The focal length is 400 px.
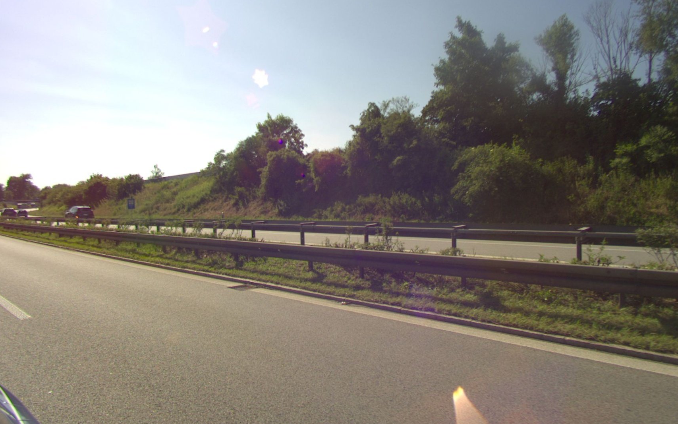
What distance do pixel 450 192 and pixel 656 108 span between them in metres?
11.6

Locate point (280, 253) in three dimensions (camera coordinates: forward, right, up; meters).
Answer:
(8.45, -1.25, -0.87)

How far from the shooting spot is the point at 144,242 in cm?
1268

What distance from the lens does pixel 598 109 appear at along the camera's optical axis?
950 inches

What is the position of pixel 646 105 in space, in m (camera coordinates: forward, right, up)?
(21.92, 16.53, 5.59)

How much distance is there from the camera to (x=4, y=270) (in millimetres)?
10812

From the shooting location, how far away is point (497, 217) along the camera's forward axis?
73.0 feet

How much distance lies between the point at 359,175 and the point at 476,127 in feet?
30.8

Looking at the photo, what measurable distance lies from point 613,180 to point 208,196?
39.5 m

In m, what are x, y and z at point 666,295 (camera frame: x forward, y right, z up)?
(4.51, 3.60, -0.89)

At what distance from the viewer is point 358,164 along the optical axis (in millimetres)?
31769

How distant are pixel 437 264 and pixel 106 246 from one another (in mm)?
14691

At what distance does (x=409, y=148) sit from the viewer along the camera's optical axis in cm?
2707

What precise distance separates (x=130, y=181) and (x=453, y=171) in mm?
63802

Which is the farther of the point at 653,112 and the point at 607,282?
the point at 653,112

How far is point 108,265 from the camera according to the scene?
462 inches

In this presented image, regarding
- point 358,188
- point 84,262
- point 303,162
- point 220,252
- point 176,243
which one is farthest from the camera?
point 303,162

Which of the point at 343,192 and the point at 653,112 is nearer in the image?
the point at 653,112

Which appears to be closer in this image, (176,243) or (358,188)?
(176,243)

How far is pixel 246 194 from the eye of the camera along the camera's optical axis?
42.7 meters

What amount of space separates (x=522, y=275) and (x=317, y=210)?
88.1 ft

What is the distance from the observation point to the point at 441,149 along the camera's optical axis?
27148mm

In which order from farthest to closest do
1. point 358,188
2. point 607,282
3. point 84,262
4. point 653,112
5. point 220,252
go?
point 358,188 → point 653,112 → point 84,262 → point 220,252 → point 607,282
